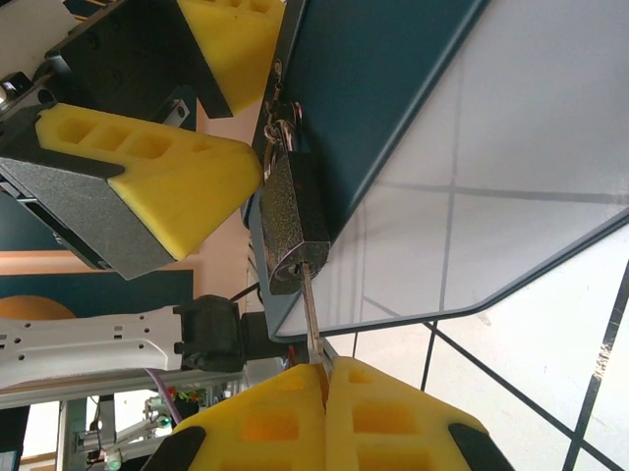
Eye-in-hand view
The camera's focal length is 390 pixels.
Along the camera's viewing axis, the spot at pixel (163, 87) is 18.7 cm out.
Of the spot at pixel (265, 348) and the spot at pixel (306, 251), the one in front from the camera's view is the spot at pixel (306, 251).
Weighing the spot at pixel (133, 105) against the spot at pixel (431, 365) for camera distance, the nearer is the spot at pixel (133, 105).
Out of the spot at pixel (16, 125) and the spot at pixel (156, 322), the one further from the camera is the spot at pixel (156, 322).
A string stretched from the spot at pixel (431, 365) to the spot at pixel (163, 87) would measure 23.1 cm.
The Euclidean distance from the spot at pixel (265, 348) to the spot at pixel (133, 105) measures 38.6 cm.
